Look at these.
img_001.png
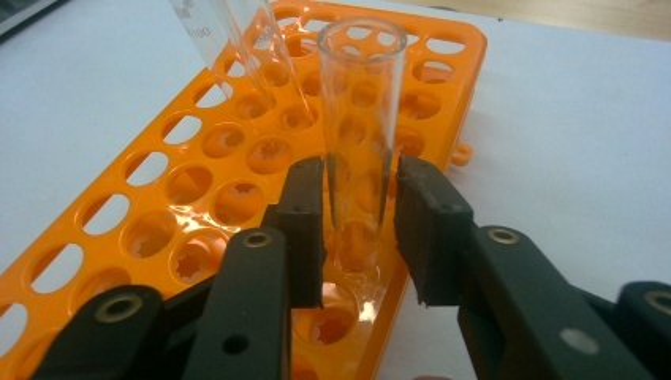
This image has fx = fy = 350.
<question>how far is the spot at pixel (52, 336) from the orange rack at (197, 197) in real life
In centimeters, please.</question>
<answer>5.9</answer>
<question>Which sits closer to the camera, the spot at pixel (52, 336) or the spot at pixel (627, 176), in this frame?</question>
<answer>spot at pixel (52, 336)</answer>
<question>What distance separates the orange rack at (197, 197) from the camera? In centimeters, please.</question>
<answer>12.9</answer>
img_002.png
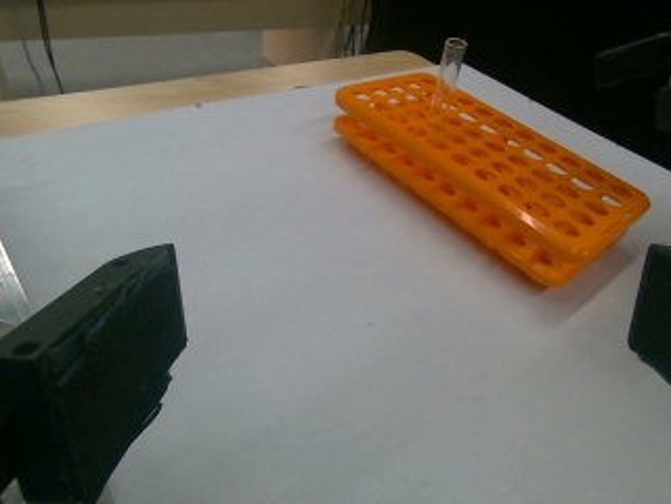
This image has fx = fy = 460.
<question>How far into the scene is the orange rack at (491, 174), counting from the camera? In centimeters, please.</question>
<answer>32.4</answer>
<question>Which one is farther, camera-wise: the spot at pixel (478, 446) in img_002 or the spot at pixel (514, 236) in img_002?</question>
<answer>spot at pixel (514, 236) in img_002</answer>
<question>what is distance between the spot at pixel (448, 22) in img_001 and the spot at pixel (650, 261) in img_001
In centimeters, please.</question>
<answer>14.1</answer>
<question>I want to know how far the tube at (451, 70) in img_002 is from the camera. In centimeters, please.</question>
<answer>32.9</answer>
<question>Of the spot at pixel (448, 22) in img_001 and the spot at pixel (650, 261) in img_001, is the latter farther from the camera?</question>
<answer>no</answer>
